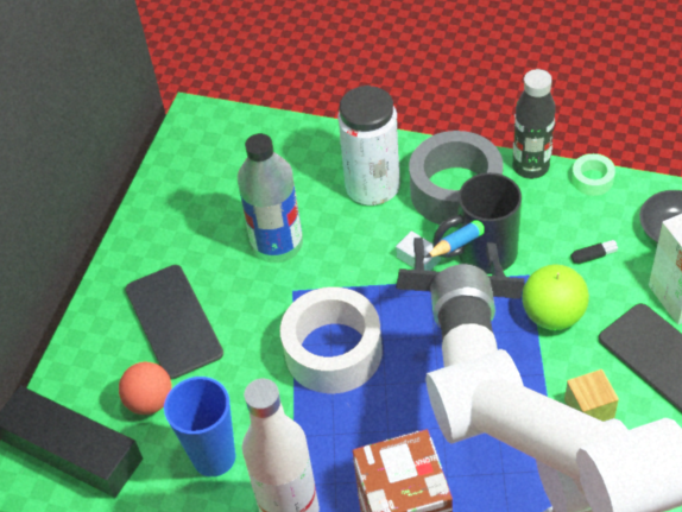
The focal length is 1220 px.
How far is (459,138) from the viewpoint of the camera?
4.826ft

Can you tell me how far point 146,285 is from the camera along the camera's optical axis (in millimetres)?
1421

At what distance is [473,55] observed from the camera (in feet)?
9.164

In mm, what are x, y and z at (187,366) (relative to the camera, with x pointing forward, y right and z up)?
(1349, -170, -122)

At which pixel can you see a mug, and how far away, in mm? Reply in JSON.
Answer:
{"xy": [487, 203], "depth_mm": 1408}

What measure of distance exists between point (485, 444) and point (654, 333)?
0.229 metres

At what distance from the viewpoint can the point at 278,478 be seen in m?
1.123

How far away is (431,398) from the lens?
1106 mm

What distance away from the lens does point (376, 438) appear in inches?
50.59

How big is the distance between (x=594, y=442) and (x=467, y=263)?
502 mm

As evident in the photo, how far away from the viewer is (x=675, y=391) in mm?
1286

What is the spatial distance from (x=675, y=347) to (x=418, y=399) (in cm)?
28.3

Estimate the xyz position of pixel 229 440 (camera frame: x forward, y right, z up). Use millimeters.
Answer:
(1234, -112, -186)

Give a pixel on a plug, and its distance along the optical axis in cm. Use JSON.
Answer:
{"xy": [593, 252], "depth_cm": 139.8}

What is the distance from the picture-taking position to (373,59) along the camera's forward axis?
2808mm

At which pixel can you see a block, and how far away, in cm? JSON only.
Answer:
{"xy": [592, 396], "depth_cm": 125.4}

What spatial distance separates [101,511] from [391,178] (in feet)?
1.665
